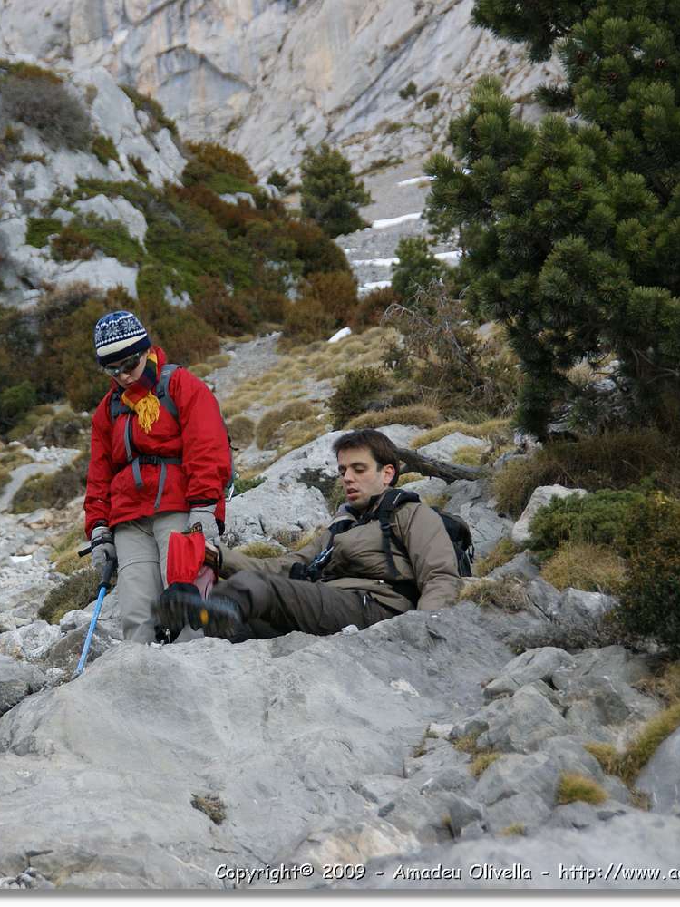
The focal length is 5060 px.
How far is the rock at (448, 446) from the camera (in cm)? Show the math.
Opposite edges: (418, 453), (487, 440)
Real size ≈ 27.5 cm
Apparent size = √((487 - 418)² + (453 - 440)²) = 70 px
Distance from the camera = focal length × real size / apparent size = 5060 × 27.5 / 70 = 1987.9 cm
